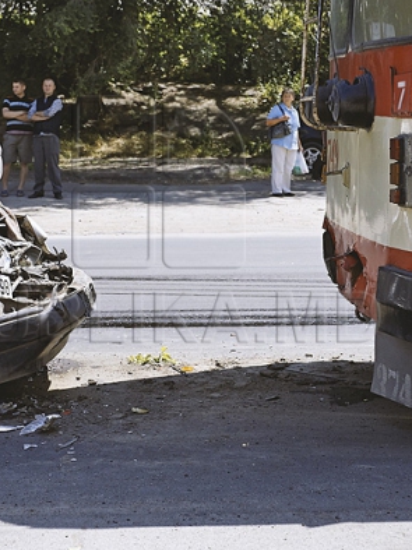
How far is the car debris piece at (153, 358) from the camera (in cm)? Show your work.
Edge pixels: (127, 362), (175, 360)
Real size ≈ 30.3 cm
Size in pixels = sqrt((175 - 127)^2 + (362 - 360)^2) = 48 px
Focal length ≈ 1140 px
Distance = focal length * real size / size in pixels = 1140 * 30.3 / 48 = 719.6 cm
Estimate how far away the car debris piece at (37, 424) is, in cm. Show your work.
Edge pixels: (21, 428), (61, 417)
Real size ≈ 20.5 cm
Size in pixels = sqrt((61 - 21)^2 + (428 - 417)^2) = 41 px
Distance = focal length * real size / size in pixels = 1140 * 20.5 / 41 = 570.0 cm
